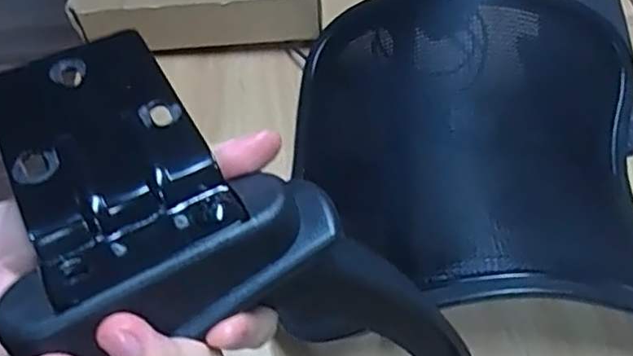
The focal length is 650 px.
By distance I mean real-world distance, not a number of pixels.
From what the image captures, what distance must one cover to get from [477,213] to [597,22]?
0.247 metres

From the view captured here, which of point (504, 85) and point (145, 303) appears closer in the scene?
point (145, 303)

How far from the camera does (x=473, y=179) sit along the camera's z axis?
70.2cm

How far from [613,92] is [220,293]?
60.2 centimetres

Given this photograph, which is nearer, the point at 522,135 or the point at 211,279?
the point at 211,279

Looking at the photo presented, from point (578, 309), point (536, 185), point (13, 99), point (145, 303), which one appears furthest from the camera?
point (536, 185)

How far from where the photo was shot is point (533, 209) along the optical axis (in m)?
0.687

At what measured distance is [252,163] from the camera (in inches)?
10.17

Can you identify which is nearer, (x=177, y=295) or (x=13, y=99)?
(x=177, y=295)

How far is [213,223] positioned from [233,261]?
0.016 meters

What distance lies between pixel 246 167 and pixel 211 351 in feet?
0.234

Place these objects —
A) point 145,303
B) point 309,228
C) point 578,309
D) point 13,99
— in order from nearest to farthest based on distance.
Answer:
point 145,303
point 309,228
point 13,99
point 578,309

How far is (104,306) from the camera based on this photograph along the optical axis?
0.728 feet

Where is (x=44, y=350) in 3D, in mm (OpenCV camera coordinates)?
(-90, 57, 219)

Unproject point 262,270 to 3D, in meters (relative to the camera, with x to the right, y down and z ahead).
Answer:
(-0.020, 0.035, 0.248)

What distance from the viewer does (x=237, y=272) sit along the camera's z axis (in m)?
0.244

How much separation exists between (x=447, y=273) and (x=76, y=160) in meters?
0.326

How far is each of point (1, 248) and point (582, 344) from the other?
0.524 metres

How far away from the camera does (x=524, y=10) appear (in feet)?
2.381

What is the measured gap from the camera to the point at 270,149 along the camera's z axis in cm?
25.8

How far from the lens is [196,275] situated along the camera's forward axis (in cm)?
23.6

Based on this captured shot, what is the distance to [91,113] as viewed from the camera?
0.268 meters

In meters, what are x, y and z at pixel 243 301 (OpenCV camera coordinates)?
(-0.027, 0.047, 0.247)
